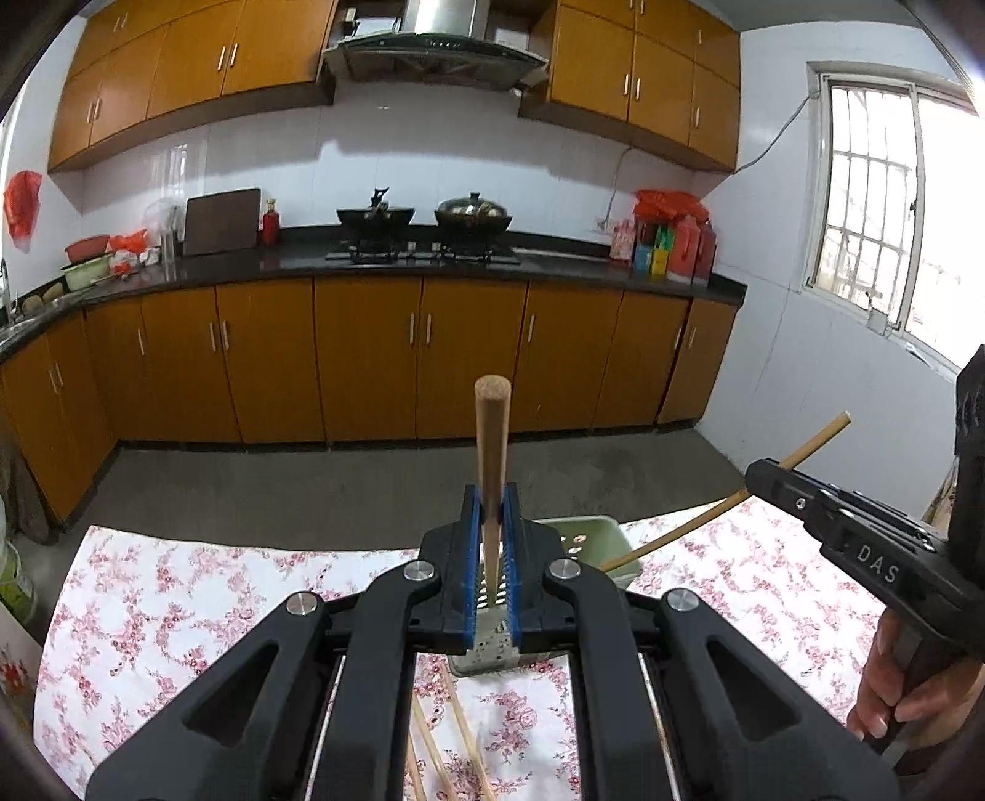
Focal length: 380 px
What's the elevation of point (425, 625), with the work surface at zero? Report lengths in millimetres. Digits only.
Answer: 274
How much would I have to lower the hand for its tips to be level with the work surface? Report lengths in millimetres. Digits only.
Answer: 252
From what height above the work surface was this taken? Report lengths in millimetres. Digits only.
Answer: 348
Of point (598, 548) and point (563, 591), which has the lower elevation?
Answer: point (598, 548)
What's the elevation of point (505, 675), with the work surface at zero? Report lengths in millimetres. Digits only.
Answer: 0
